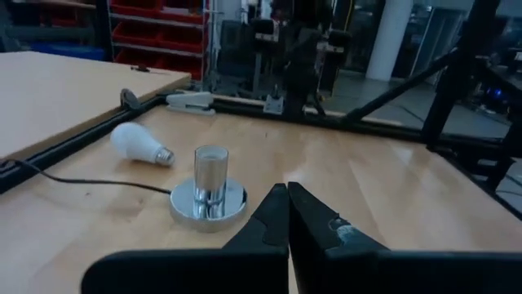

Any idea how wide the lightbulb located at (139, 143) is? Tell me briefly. 5.7 cm wide.
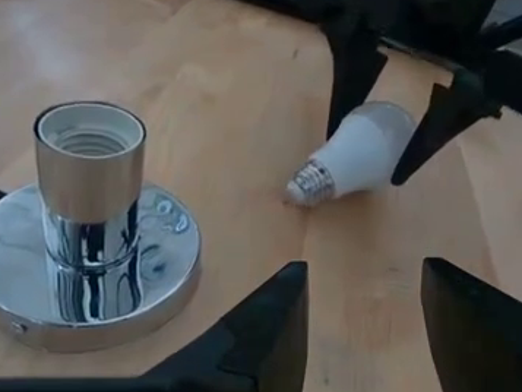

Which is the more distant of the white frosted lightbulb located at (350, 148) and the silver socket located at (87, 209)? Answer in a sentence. The white frosted lightbulb sits farther back.
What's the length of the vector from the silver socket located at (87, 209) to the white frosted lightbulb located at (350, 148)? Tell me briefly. ~15.8 cm
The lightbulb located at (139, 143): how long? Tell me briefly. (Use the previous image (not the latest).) Somewhere around 9.5 cm.
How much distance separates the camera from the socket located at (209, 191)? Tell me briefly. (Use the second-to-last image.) Somewhere near 31.3 cm.
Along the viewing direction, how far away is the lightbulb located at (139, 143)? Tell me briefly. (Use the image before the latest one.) Somewhere near 41.0 cm.
